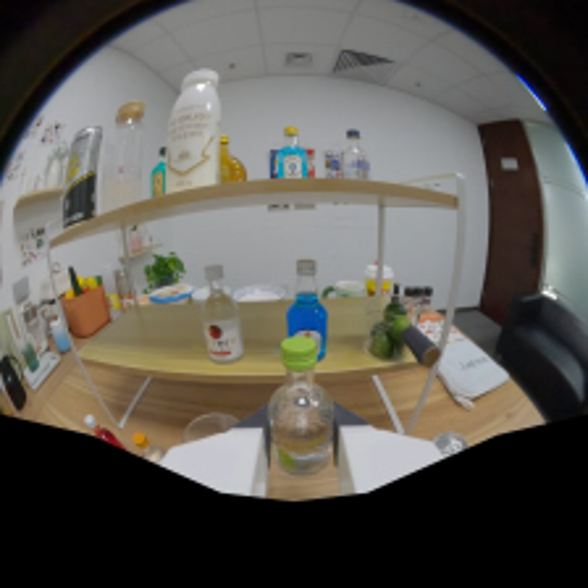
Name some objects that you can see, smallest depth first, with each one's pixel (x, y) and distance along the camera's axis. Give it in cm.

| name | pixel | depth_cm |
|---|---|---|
| white bottle | [195, 116] | 13.8 |
| clear glass liquor bottle | [221, 316] | 20.6 |
| blue liquid bottle | [305, 316] | 20.7 |
| dark green bottle | [395, 308] | 21.7 |
| white bottle | [355, 164] | 24.4 |
| blue liquid bottle | [292, 158] | 24.7 |
| two-tier wooden shelf | [169, 339] | 26.7 |

